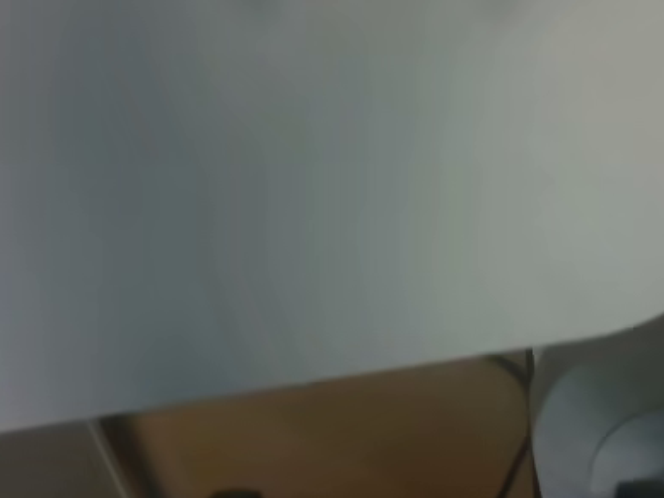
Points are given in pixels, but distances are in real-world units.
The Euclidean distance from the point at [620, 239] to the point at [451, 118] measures 0.052 m.
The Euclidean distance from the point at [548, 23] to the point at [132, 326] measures 0.135 m.
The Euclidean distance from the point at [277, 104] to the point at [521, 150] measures 0.058 m.
